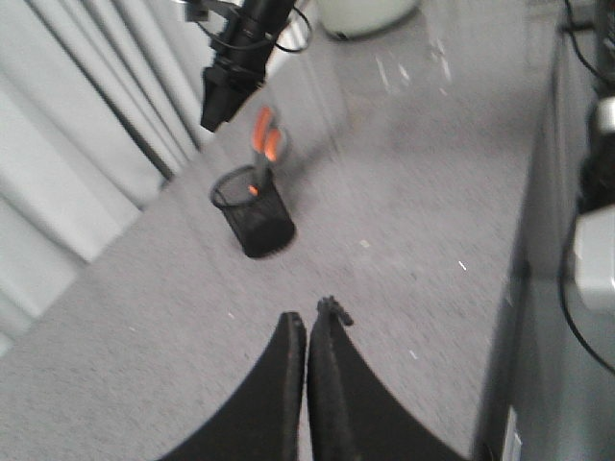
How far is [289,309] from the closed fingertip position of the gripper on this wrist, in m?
0.436

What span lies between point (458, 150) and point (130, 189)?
56.1cm

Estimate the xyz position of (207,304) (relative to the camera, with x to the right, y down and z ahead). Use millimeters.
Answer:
(-127, 117, 595)

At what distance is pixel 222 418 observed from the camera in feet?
0.229

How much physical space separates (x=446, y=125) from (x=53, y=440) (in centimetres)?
65.3

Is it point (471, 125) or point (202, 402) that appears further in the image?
point (471, 125)

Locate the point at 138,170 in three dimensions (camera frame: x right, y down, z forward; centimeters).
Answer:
(-30.6, -7.4, 86.0)

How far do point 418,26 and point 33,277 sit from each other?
0.911 meters

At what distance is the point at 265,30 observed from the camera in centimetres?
52.3

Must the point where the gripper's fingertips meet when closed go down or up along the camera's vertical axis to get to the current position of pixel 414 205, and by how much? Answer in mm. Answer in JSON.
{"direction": "up", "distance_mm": 41}

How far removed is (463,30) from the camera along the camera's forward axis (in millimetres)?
983

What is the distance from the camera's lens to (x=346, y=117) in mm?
861

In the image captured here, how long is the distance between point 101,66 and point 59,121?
11.3 centimetres

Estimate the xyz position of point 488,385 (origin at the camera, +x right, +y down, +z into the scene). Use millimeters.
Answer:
(157, 152, 415)

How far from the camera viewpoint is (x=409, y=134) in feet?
2.456

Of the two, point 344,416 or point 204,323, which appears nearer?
point 344,416

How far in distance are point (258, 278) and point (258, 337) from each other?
9.5cm

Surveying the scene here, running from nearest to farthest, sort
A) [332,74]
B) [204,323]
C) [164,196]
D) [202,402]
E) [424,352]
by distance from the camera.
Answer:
[424,352] → [202,402] → [204,323] → [164,196] → [332,74]

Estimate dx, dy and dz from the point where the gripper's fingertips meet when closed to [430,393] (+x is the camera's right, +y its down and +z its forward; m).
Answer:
(0.107, 0.126, 0.301)

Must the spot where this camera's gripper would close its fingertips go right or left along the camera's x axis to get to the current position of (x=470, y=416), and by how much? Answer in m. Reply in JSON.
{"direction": "right", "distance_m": 0.134}

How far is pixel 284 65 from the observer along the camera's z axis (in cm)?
117.2

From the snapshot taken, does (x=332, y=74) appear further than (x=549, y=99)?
Yes

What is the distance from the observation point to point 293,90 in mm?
1033

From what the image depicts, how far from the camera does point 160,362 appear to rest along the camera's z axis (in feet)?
1.787

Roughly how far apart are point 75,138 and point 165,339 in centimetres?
37.9

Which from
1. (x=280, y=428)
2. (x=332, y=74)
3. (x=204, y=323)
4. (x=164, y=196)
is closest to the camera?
(x=280, y=428)

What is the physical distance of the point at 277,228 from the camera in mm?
622
